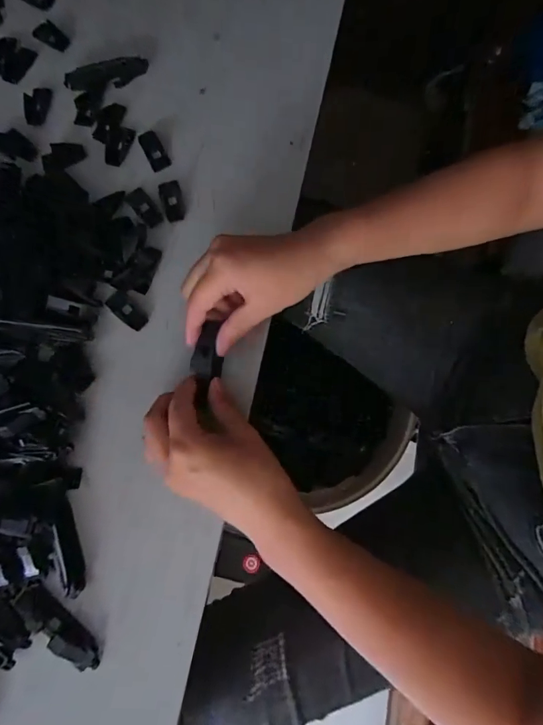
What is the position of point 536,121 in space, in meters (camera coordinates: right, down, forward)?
(0.424, -0.390, 0.643)

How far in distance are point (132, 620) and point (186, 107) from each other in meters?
0.45

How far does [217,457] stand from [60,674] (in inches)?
7.97

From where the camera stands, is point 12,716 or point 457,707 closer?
point 457,707

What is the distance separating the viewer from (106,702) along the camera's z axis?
0.33 metres

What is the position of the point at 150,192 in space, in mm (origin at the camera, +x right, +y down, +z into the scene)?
(-113, -159, 374)

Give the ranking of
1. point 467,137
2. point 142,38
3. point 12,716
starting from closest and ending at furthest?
1. point 12,716
2. point 142,38
3. point 467,137

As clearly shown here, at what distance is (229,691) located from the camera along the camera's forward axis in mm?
362

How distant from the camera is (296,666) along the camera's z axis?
0.38m

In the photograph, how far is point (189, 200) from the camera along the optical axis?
377mm

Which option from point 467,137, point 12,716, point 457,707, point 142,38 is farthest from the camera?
point 467,137

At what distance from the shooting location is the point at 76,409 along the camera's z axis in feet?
1.12

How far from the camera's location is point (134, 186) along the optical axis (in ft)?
1.23

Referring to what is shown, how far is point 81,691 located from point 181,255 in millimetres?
342

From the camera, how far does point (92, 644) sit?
329 millimetres

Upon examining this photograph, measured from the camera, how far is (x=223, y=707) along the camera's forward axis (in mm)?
361

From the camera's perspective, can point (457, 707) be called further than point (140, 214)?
No

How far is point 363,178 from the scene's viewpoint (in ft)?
2.47

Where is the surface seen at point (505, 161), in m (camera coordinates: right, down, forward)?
(0.169, -0.147, 0.293)

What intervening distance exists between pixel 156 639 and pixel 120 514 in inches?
3.74

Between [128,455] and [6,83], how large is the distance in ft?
1.27

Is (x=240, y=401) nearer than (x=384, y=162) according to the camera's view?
Yes

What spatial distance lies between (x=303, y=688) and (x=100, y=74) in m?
0.58
